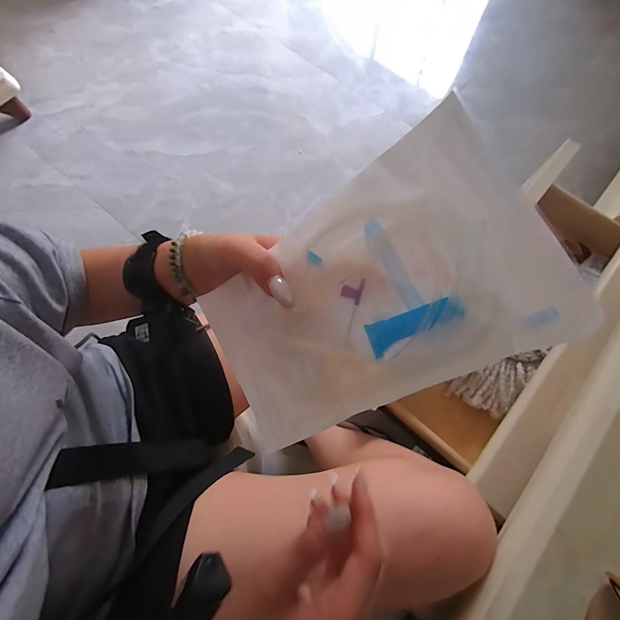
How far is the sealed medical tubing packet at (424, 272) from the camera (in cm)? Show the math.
Edge pixels: (248, 402), (534, 206)
Physical size: about 20.0 cm
Apparent size = sqrt((534 - 248)^2 + (402 - 206)^2) = 347 px
Focal length: about 330 px
Depth = focal length * physical size / apparent size = 330 * 20.0 / 347 = 19.0 cm
